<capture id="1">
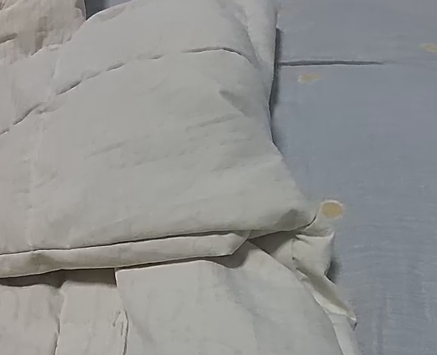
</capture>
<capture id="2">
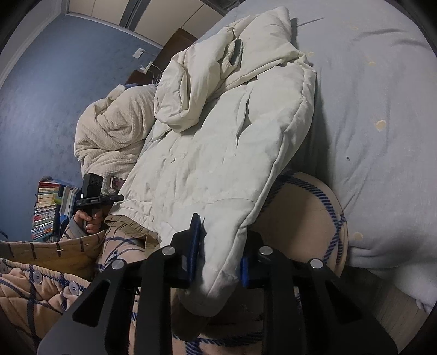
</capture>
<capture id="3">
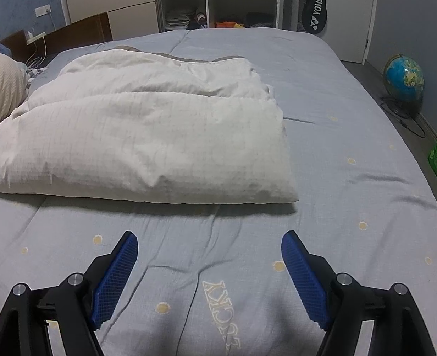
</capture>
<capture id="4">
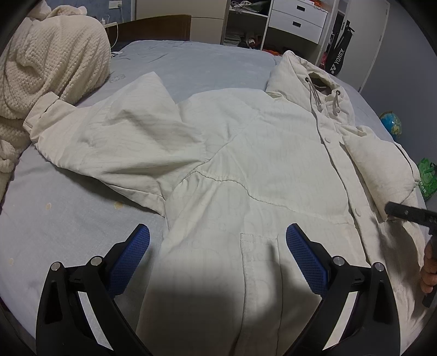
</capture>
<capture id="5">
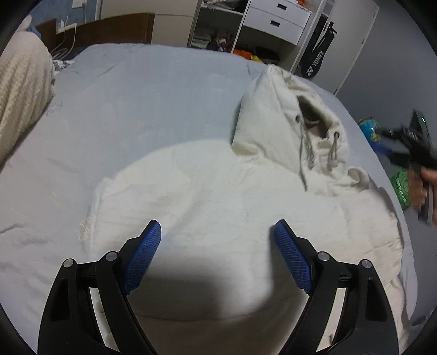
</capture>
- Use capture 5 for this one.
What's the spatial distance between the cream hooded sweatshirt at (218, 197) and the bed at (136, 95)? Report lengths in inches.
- About 12.5 inches
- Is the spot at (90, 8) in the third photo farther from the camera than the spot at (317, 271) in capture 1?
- Yes
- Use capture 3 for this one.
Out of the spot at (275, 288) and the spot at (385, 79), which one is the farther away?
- The spot at (385, 79)
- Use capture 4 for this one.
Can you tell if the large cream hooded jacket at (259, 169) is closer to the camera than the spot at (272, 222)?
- No
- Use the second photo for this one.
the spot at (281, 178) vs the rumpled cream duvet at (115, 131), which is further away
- The rumpled cream duvet at (115, 131)
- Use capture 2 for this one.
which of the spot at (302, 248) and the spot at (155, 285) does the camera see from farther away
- The spot at (302, 248)
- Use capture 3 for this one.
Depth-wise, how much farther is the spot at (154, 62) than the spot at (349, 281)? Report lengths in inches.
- About 8.6 inches
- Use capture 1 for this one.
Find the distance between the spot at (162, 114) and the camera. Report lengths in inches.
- About 7.3 inches
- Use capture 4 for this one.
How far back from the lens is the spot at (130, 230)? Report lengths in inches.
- About 5.9 inches
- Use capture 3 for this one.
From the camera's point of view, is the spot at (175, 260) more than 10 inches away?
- No
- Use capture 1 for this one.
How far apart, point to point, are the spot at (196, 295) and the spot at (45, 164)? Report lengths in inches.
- About 4.2 inches
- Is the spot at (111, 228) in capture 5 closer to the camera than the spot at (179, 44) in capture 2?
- Yes
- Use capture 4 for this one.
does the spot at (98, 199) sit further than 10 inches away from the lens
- No
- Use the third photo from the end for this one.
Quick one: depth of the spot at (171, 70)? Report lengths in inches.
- About 10.4 inches
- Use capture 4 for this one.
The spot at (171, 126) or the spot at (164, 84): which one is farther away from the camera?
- The spot at (164, 84)
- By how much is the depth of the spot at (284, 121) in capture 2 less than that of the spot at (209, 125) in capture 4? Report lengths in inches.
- 3.7 inches
